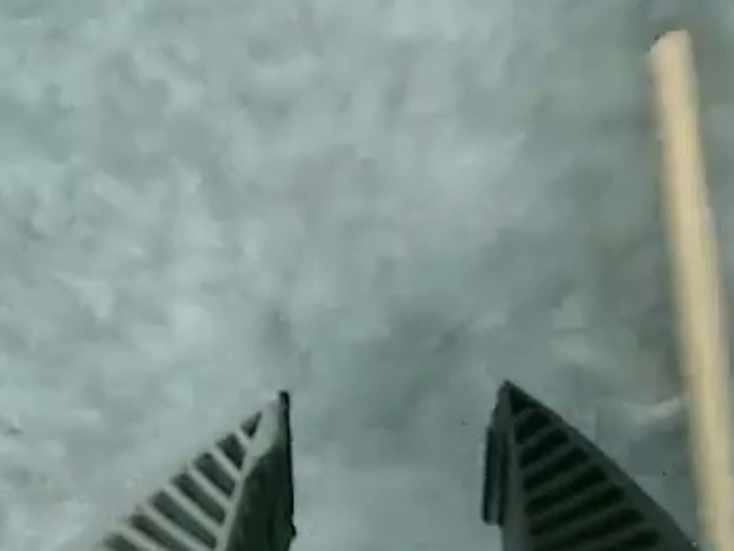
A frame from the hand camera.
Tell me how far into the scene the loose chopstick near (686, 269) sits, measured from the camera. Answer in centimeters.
approximately 17.0 centimeters
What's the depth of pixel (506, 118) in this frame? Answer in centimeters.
approximately 17.0 centimeters
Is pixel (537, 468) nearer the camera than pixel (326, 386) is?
yes
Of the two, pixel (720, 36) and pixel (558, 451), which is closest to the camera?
pixel (558, 451)
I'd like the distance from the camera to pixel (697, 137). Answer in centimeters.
approximately 17.0 centimeters
